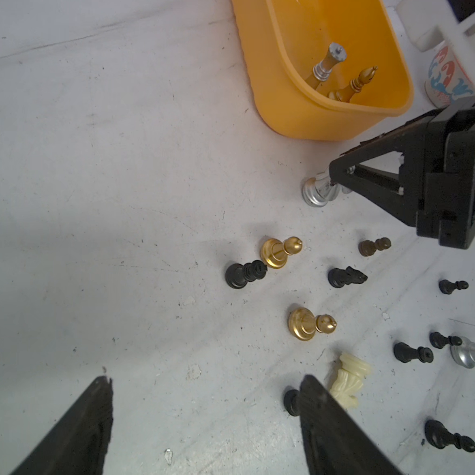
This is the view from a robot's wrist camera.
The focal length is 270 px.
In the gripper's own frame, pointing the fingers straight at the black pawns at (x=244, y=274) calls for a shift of 0.033 m right and 0.028 m down.
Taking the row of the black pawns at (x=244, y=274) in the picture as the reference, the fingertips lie below it.
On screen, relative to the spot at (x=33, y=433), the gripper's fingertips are higher.
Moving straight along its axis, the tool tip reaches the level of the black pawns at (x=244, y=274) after 0.104 m.
